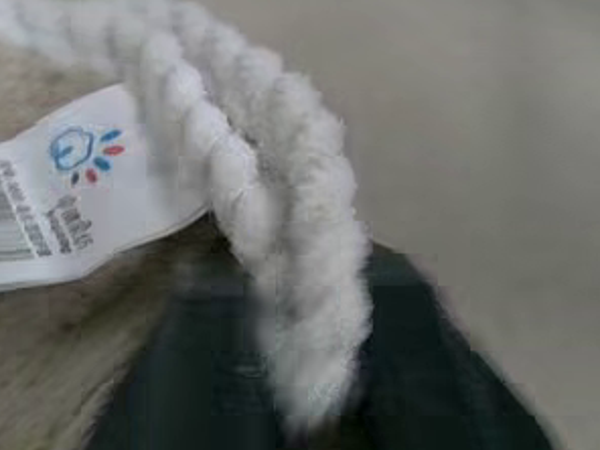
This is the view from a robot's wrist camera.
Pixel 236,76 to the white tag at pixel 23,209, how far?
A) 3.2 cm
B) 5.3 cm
A)
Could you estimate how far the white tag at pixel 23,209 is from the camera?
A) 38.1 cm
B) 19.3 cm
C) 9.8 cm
C)
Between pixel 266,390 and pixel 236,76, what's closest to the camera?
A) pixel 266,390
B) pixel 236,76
A)
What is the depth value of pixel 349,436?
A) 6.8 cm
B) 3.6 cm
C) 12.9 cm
A)
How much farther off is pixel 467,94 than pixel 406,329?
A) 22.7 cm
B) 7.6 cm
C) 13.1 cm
C)
